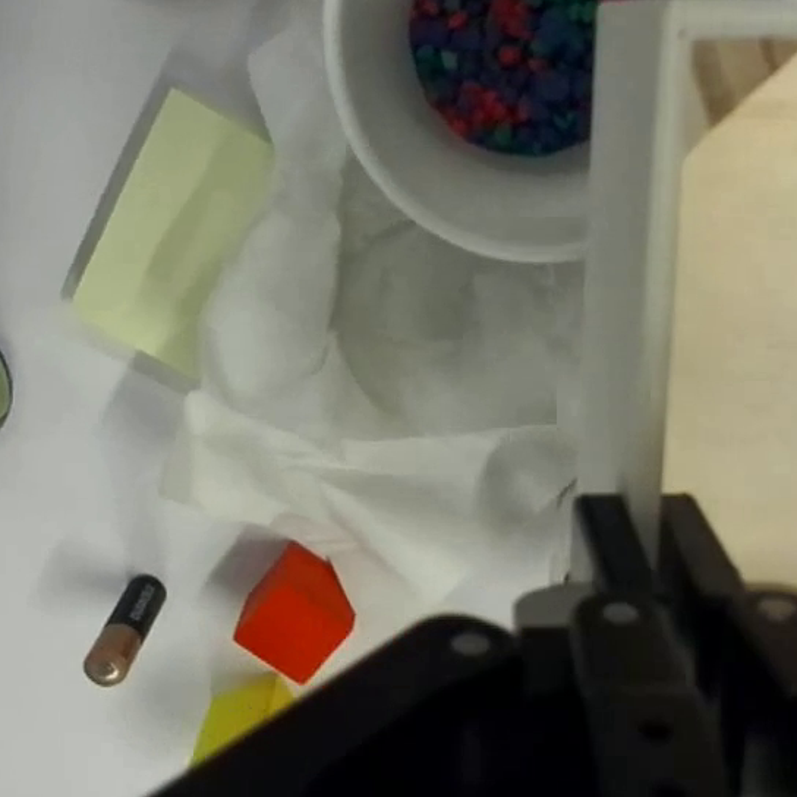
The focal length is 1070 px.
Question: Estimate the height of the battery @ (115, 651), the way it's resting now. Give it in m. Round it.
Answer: Around 0.05 m.

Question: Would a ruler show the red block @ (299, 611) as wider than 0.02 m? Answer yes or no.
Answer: Yes.

